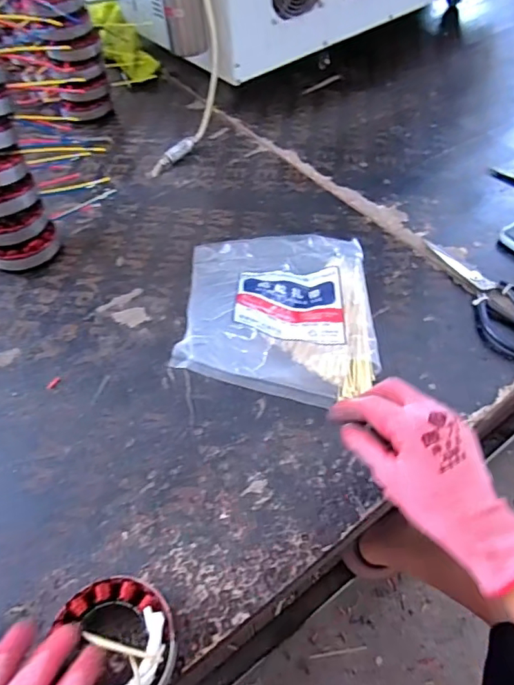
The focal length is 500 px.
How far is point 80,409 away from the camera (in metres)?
0.491

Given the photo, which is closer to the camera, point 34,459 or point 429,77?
point 34,459

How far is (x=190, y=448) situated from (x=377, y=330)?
23.1cm

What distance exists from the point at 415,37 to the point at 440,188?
0.571 meters

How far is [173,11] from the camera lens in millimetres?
730

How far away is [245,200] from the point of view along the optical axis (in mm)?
695

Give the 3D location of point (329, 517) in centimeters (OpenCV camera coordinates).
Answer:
(6.0, 14.6, 41.5)

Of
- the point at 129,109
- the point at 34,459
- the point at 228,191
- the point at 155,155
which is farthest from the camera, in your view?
the point at 129,109

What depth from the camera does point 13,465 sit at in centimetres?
45.4

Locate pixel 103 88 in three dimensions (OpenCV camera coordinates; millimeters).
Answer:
(-257, -426, 825)

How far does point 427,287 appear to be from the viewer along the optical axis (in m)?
0.576

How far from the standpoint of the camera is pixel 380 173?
72.2 centimetres

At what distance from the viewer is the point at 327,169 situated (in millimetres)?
730

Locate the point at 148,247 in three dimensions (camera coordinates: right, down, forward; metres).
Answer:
(-0.142, -0.124, 0.643)

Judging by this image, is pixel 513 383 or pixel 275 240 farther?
pixel 275 240

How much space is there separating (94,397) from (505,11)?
128.7 centimetres

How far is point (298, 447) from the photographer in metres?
0.457

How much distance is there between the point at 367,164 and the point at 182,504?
0.559m

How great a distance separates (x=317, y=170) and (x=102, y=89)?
1.310 feet

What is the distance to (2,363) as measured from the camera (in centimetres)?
52.9

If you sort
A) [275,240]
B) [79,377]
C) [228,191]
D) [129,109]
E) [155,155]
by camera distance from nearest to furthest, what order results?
[79,377] < [275,240] < [228,191] < [155,155] < [129,109]

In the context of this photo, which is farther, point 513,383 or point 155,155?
point 155,155

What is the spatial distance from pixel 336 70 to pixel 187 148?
0.386 meters
